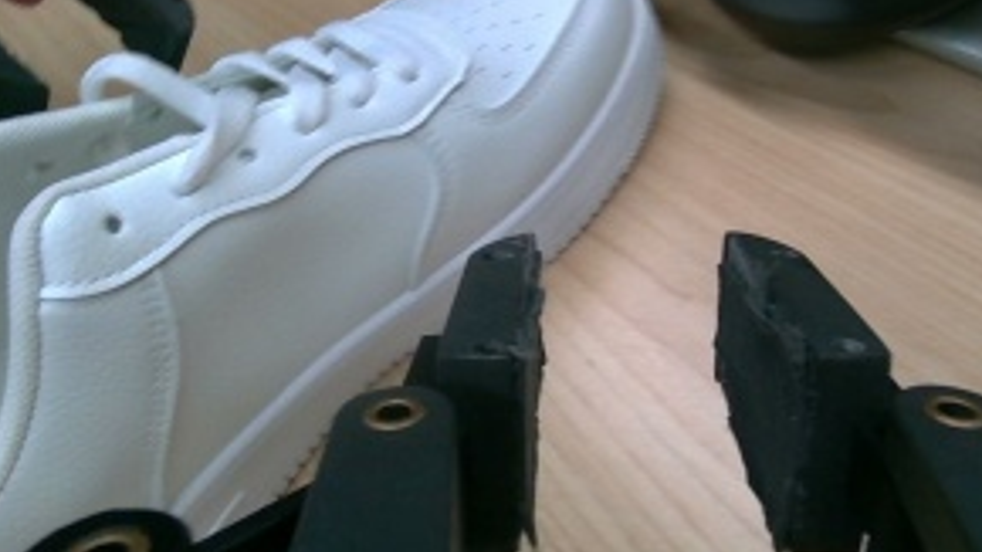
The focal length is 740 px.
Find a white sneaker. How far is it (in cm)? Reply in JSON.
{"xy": [174, 286], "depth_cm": 15.0}
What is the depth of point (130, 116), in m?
0.172
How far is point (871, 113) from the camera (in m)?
0.237
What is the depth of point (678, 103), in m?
0.259
